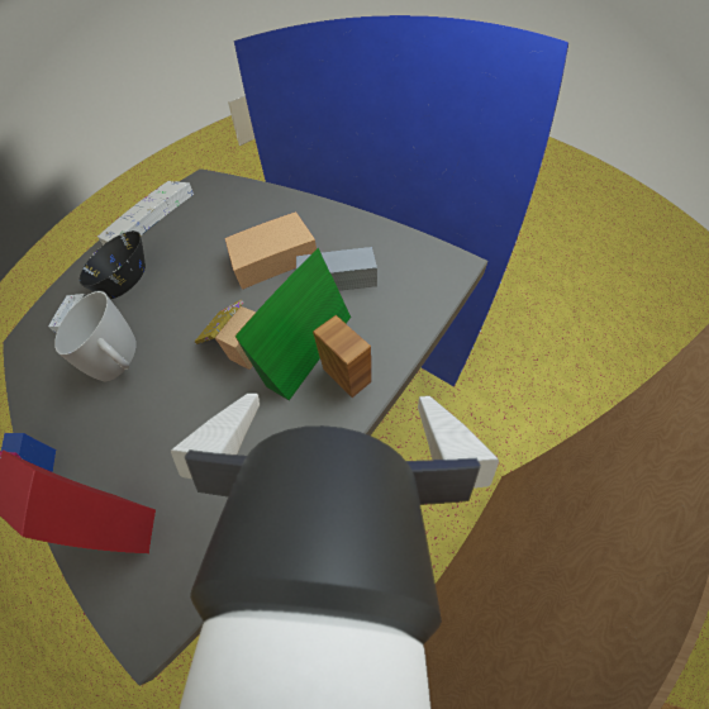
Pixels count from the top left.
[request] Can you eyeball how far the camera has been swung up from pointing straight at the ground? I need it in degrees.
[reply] 32
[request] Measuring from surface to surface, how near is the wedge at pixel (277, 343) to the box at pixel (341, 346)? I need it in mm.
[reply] 10
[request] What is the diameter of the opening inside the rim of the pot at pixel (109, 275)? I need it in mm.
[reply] 132
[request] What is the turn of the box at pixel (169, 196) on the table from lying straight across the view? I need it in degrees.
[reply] 59
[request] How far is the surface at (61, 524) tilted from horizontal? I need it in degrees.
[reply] 90
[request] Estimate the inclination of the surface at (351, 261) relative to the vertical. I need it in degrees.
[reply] 90
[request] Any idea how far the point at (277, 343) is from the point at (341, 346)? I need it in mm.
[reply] 62
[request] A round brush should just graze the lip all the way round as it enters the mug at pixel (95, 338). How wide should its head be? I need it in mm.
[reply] 95
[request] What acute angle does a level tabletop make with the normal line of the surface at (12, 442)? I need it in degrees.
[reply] 90
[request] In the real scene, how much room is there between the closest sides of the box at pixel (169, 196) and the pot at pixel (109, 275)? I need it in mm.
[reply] 39
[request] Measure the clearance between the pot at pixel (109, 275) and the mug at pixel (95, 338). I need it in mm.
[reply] 63
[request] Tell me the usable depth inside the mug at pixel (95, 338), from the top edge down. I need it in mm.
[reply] 77
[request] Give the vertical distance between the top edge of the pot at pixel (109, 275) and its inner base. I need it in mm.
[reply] 51
